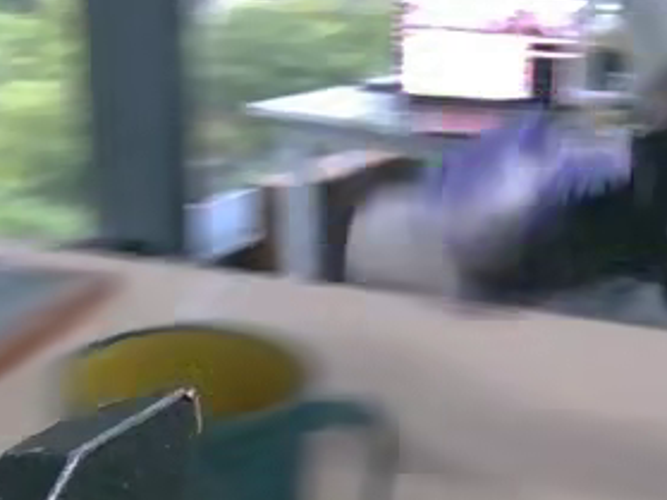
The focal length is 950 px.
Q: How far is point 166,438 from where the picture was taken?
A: 93 mm
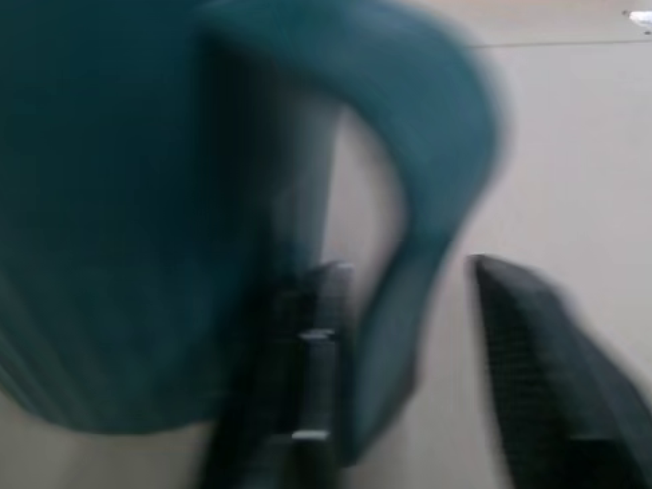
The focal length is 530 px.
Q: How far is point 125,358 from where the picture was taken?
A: 85 mm
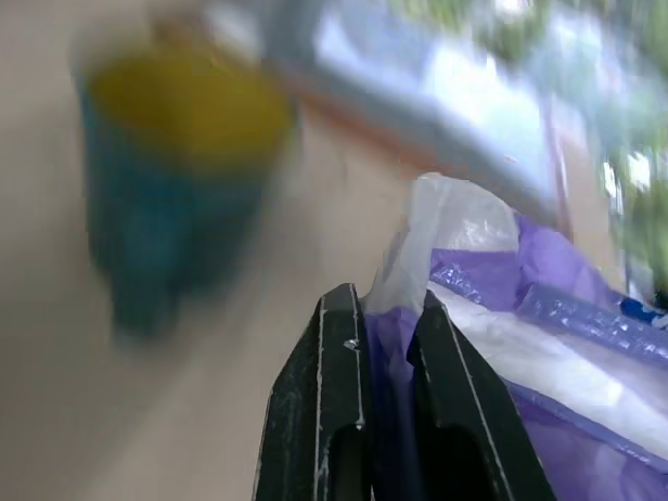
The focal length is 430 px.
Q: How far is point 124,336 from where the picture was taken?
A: 166 mm
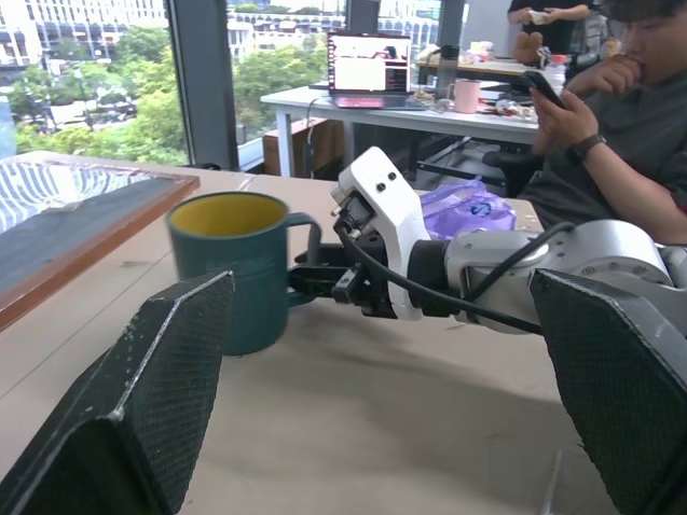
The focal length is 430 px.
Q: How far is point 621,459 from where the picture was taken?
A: 68 mm
